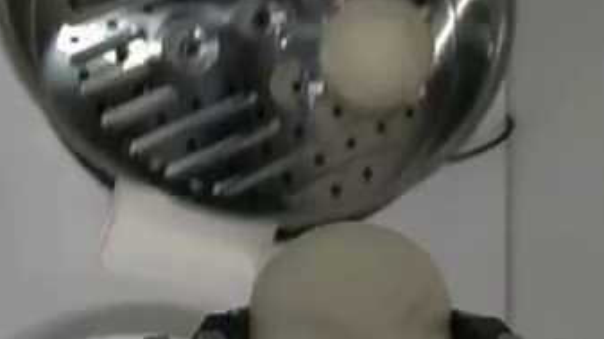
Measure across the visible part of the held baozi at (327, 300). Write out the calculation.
Physical size ≈ 7.9 cm
Edges: (250, 299), (449, 302)
Size in the image = √((449 − 250)² + (302 − 299)²) = 199 px
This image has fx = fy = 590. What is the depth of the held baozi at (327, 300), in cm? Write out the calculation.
Depth = focal length × physical size / size in the image = 590 × 7.9 / 199 = 23.4 cm
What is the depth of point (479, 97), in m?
0.34
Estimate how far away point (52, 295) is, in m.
0.46
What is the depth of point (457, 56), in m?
0.39
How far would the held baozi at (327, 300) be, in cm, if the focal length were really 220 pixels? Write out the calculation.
Depth = focal length × physical size / size in the image = 220 × 7.9 / 199 = 8.7 cm
